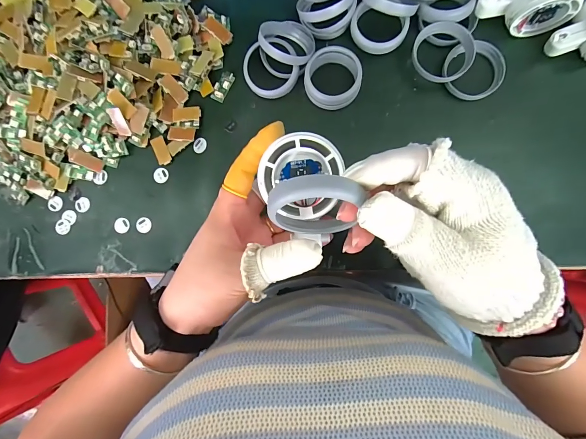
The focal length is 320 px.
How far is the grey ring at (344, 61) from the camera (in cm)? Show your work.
Edge pixels: (333, 45), (333, 110)
Physical size ≈ 6.8 cm
Size in pixels = 110 − 45 = 65 px
Depth = focal length × physical size / size in pixels = 320 × 6.8 / 65 = 33.5 cm
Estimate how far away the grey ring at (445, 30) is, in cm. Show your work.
Edge pixels: (411, 52), (476, 52)
Physical size ≈ 6.5 cm
Size in pixels = 476 − 411 = 65 px
Depth = focal length × physical size / size in pixels = 320 × 6.5 / 65 = 32.0 cm
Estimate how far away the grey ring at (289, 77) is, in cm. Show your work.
Edge pixels: (243, 60), (292, 89)
Physical size ≈ 6.0 cm
Size in pixels = √((292 − 243)² + (89 − 60)²) = 57 px
Depth = focal length × physical size / size in pixels = 320 × 6.0 / 57 = 33.7 cm
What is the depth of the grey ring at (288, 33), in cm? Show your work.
Edge pixels: (258, 43), (314, 43)
Physical size ≈ 6.0 cm
Size in pixels = 314 − 258 = 56 px
Depth = focal length × physical size / size in pixels = 320 × 6.0 / 56 = 34.3 cm
